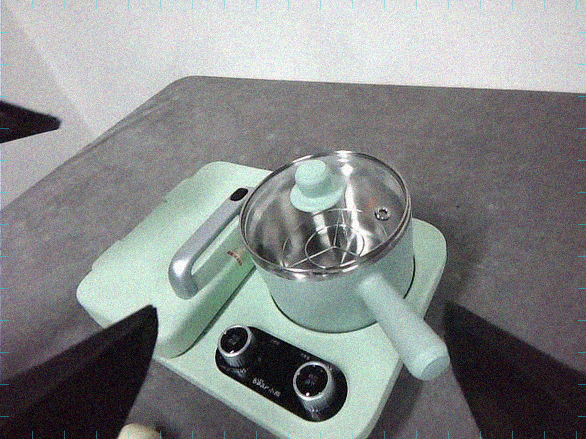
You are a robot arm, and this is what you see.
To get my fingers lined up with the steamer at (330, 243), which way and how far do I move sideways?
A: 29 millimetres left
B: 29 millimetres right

B

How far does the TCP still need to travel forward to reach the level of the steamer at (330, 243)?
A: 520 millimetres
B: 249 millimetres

B

